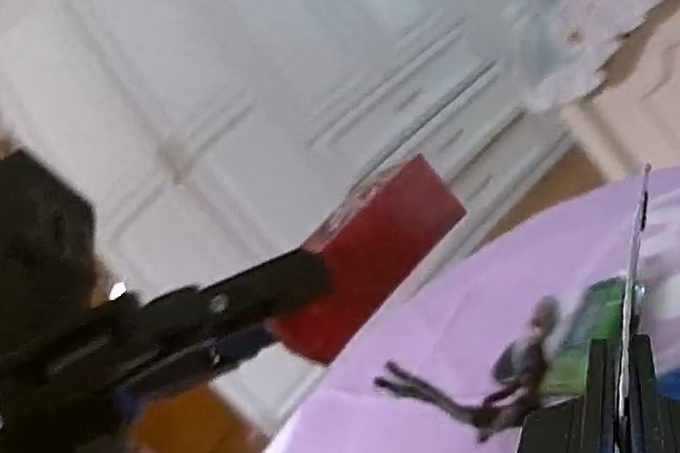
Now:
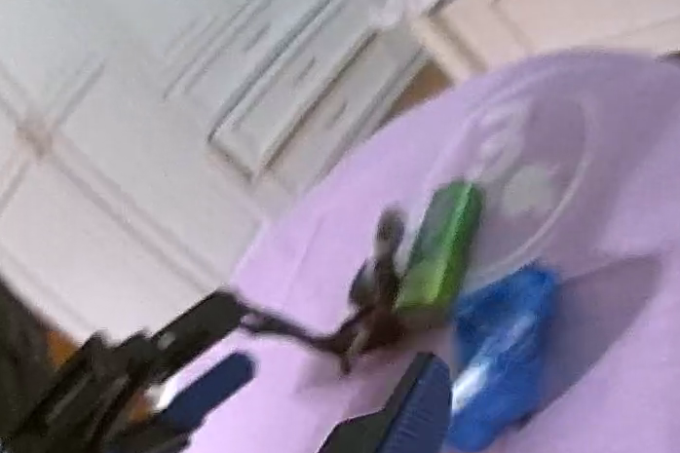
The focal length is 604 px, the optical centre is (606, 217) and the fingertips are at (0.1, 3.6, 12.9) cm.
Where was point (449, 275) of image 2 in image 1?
[600, 366]
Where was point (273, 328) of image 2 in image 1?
[416, 393]
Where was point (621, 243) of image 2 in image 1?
out of view
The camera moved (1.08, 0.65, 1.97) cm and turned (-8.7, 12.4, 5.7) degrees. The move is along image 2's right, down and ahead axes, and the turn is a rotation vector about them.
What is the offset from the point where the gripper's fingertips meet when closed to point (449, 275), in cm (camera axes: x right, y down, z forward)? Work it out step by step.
Match in image 1: (600, 366)
Lens distortion: too large to triangulate
Depth ≈ 27.3 cm
Right of the camera ≈ -7.3 cm
Down from the camera ≈ 2.7 cm
Offset = (right, down, depth) - fingertips = (-7.3, 2.7, 27.3) - (0.1, 3.6, 12.9) = (-7.4, -0.9, 14.4) cm
Between the fingers? no
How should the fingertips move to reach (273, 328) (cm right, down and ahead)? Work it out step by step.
Match in image 1: (416, 393)
Lens distortion: too large to triangulate
Depth ≈ 24.1 cm
Right of the camera ≈ -15.2 cm
Down from the camera ≈ 5.1 cm
Offset = (right, down, depth) - fingertips = (-15.2, 5.1, 24.1) - (0.1, 3.6, 12.9) = (-15.3, 1.5, 11.2) cm
Between the fingers? no
